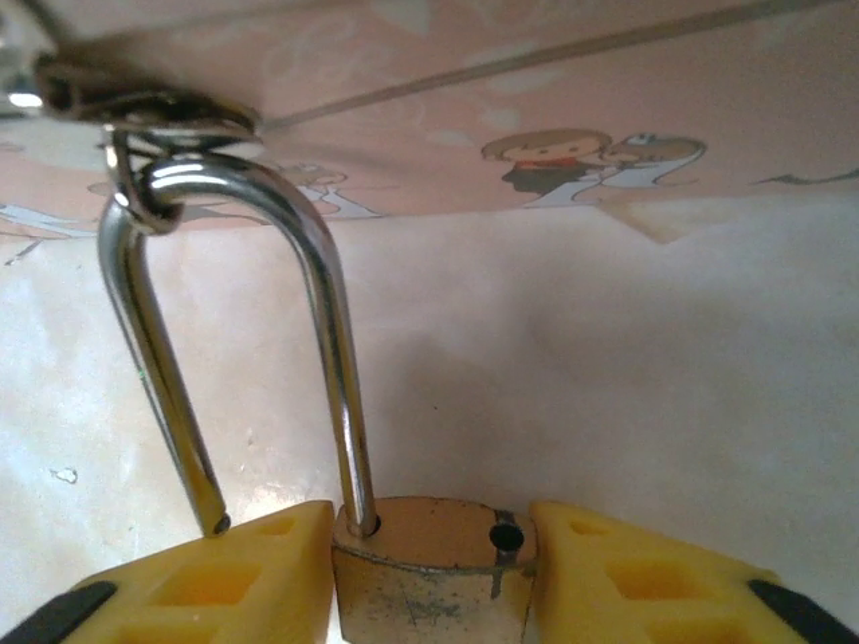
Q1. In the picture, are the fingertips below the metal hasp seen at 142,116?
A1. Yes.

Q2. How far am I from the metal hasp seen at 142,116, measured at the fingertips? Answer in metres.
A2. 0.077 meters.

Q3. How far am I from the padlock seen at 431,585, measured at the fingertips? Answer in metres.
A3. 0.019 meters.

